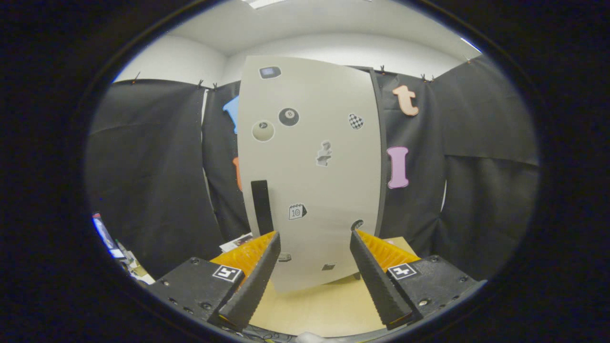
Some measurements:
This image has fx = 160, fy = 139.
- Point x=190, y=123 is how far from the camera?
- ~84.5 cm.
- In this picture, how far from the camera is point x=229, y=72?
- ~106.3 cm.
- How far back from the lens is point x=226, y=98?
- ~98.5 cm.
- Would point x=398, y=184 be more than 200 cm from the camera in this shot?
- No.
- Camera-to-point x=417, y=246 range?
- ~99.6 cm.
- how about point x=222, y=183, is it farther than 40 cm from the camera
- Yes.
